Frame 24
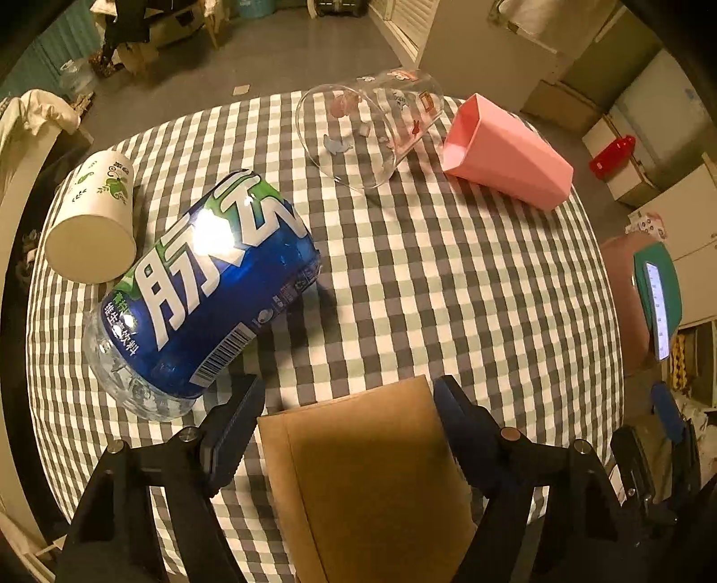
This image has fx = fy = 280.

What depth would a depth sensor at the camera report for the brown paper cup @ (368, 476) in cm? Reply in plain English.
Approximately 9.2 centimeters.
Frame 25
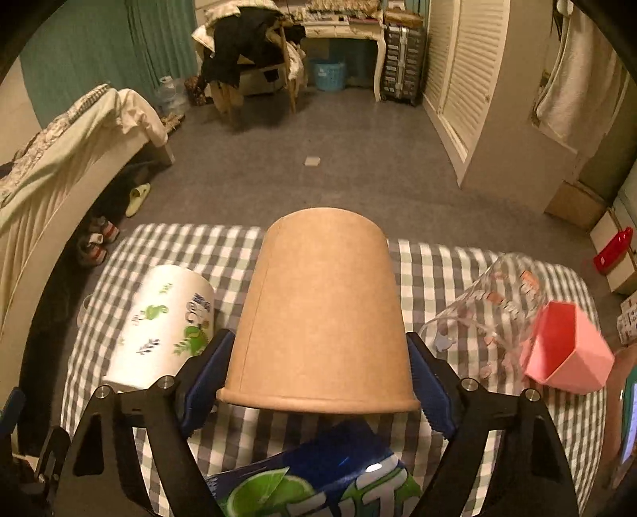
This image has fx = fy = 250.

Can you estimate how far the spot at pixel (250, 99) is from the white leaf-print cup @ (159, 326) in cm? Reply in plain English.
Around 234.5 centimeters.
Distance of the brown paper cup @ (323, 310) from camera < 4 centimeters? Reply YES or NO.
NO
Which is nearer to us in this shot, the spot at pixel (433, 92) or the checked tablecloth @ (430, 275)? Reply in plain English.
the checked tablecloth @ (430, 275)
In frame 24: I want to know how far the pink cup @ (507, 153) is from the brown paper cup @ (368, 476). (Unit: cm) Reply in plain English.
Straight line: 19.8 centimeters.
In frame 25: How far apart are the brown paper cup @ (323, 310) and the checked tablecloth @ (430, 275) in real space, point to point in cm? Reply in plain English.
Close to 13.9 centimeters.
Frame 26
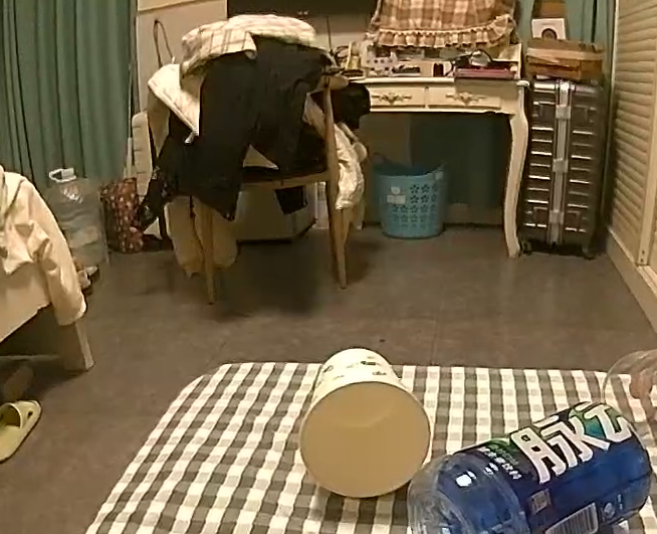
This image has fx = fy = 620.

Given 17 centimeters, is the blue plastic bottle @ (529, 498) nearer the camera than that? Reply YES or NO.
NO
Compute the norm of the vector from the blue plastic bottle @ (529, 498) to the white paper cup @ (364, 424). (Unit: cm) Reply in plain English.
Somewhere around 11.2 centimeters.
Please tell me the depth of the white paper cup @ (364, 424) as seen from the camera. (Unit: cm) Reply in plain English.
Close to 32.4 centimeters.
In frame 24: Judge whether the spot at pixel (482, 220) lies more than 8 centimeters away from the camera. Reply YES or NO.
YES
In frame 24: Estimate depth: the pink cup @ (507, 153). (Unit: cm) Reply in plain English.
Maybe 13.9 centimeters.
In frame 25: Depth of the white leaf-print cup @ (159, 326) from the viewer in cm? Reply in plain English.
Estimated at 10.6 centimeters.
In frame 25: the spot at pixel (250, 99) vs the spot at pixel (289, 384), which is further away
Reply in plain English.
The spot at pixel (250, 99) is farther.
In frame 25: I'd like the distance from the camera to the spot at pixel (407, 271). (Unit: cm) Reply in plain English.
Maybe 18.7 centimeters.
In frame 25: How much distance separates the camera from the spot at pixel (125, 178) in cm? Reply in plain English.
118.7 centimeters, roughly.
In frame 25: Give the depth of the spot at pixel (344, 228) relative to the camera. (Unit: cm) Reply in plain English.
Roughly 10.4 centimeters from the viewpoint.
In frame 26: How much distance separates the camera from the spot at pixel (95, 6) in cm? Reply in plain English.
It's about 306.2 centimeters away.
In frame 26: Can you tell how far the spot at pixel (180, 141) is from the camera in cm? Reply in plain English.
It's about 184.2 centimeters away.
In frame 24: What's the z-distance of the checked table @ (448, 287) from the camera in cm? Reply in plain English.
Estimated at 16.5 centimeters.
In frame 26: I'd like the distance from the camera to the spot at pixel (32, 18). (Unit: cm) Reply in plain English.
It's roughly 314.9 centimeters from the lens.
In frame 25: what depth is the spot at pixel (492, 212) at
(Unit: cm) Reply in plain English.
Its depth is about 94.7 centimeters.
